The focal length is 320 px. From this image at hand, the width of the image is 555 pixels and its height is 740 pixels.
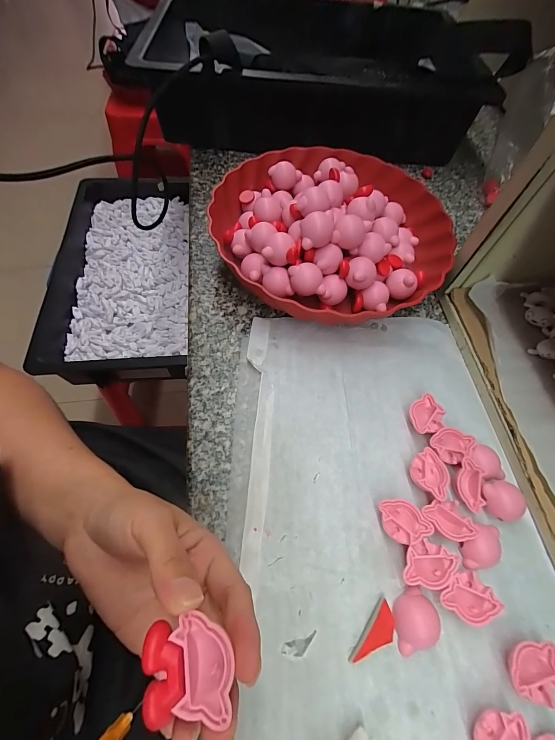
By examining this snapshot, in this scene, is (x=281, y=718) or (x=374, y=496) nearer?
(x=281, y=718)

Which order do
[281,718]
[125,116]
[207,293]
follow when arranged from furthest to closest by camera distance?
[125,116] → [207,293] → [281,718]

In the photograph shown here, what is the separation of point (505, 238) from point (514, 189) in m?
0.042

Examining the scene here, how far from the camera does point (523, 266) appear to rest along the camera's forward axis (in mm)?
290

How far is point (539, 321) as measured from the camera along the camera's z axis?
0.302 m

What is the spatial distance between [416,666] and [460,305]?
29.0 cm

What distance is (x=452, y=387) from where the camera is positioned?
291 mm

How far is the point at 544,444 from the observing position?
9.82 inches

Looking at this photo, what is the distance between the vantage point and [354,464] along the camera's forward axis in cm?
25.1

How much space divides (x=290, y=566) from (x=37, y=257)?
5.164 ft

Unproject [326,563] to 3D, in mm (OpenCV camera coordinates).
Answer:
(33, 131, 216)

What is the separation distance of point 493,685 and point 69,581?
0.282 m

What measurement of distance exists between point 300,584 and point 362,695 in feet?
0.213

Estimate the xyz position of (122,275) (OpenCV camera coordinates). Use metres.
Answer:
(-0.290, -0.176, 0.597)

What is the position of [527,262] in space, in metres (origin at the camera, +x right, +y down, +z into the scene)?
(0.224, -0.096, 0.285)

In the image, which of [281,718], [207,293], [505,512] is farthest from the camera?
[207,293]

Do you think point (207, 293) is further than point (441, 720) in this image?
Yes

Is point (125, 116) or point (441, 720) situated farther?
point (125, 116)

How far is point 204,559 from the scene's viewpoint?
17.1cm

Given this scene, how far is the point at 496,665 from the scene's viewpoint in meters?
0.198

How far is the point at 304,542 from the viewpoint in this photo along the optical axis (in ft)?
0.728

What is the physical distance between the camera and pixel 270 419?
26.1 centimetres

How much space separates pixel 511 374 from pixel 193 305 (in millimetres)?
298
